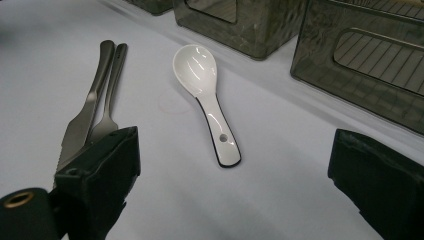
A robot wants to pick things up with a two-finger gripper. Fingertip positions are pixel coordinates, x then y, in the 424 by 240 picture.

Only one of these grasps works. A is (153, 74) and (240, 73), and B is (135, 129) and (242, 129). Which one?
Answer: A

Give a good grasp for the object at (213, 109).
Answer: [[157, 89], [237, 68]]

